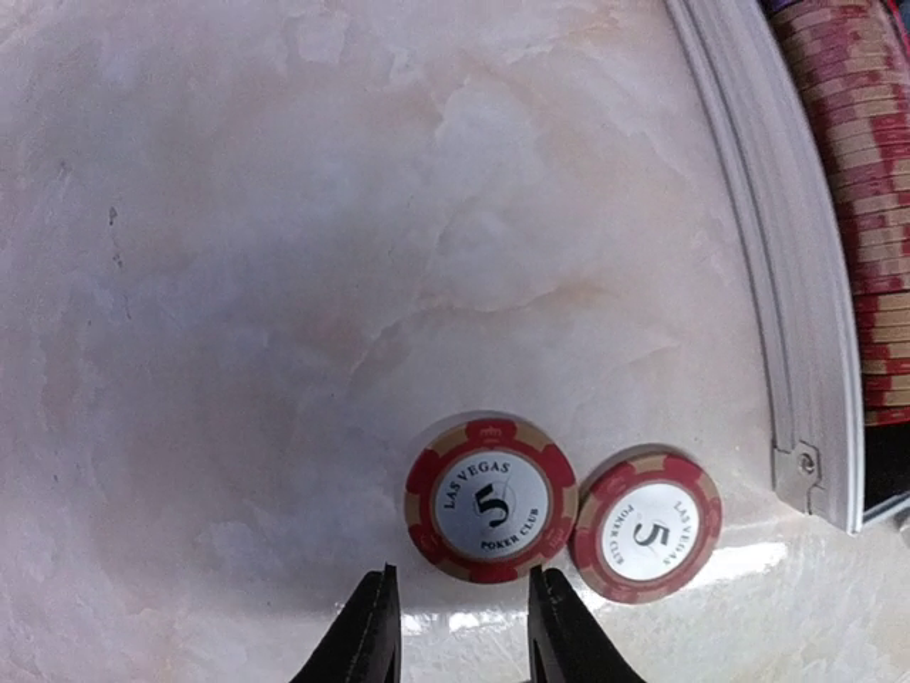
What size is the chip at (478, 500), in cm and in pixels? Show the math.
Actual size ≈ 4.0 cm
Endpoints: (405, 500), (576, 500)
Size in pixels = 576 − 405 = 171 px
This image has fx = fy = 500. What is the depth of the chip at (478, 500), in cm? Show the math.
Distance from the camera = focal length × actual size ÷ size in pixels = 500 × 4.0 ÷ 171 = 11.7 cm
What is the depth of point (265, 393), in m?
0.110
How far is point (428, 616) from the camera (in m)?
0.111
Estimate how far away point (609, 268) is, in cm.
11.1
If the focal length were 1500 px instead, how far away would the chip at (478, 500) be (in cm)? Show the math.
Distance from the camera = focal length × actual size ÷ size in pixels = 1500 × 4.0 ÷ 171 = 35.1 cm
